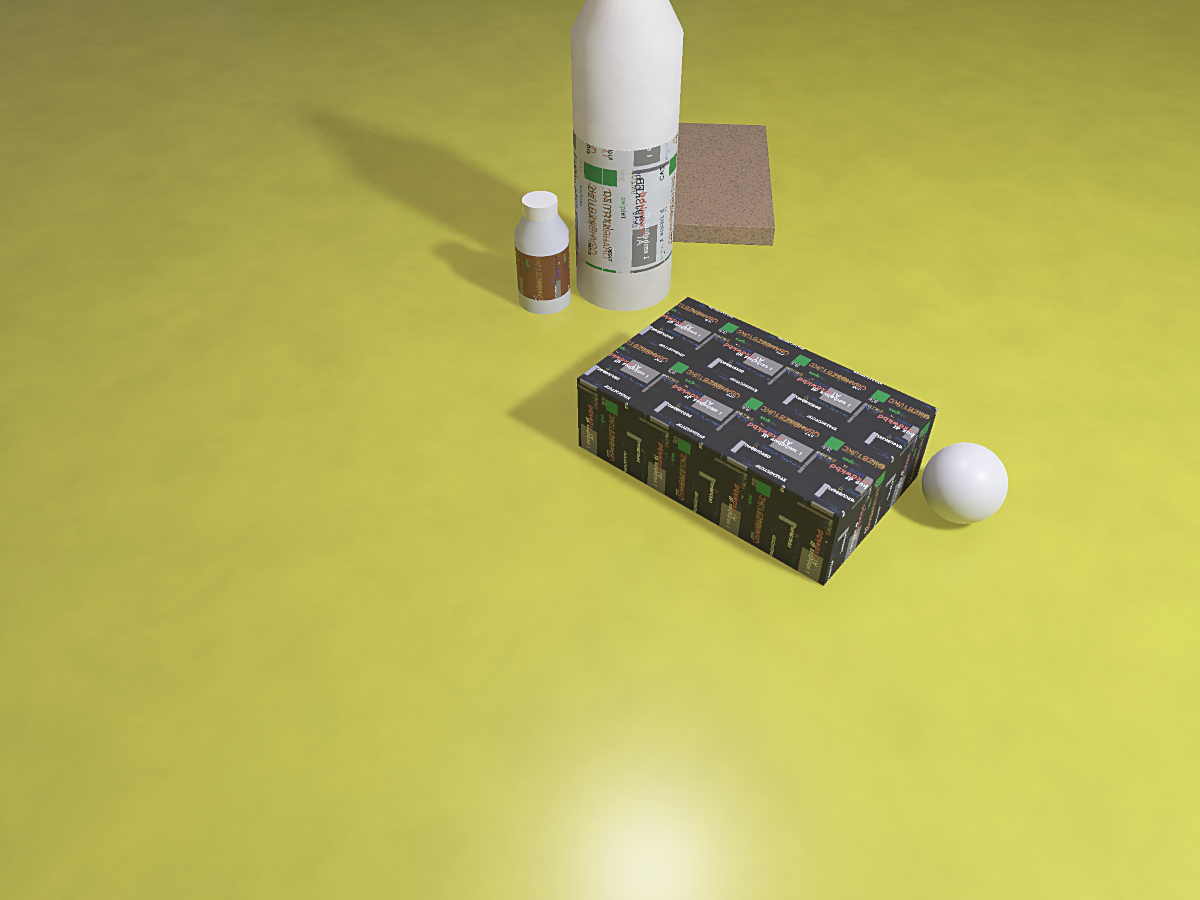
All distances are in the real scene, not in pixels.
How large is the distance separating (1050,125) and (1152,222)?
0.228 m

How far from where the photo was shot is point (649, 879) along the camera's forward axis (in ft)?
1.690

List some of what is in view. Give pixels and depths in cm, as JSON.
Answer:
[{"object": "box", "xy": [723, 185], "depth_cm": 102.2}]

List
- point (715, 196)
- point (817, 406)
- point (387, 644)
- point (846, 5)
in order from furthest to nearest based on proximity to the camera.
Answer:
point (846, 5) > point (715, 196) > point (817, 406) > point (387, 644)

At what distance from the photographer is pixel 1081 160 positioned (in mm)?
1104

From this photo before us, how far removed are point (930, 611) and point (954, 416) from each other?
0.673 feet

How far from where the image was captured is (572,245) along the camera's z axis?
0.976m

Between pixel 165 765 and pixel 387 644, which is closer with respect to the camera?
pixel 165 765

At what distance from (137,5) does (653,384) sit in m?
1.240

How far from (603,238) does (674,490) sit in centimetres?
25.7

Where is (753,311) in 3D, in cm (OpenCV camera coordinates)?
(13.9, -12.6, 89.2)

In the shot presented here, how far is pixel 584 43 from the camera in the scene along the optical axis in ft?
2.446

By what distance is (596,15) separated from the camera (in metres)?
0.736

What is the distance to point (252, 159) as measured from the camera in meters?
1.115

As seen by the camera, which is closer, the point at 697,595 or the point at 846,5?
the point at 697,595

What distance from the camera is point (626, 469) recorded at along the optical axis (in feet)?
2.410

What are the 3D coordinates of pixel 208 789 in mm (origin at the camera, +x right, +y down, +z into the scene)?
(-220, 191, 553)

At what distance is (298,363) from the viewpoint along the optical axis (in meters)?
0.839
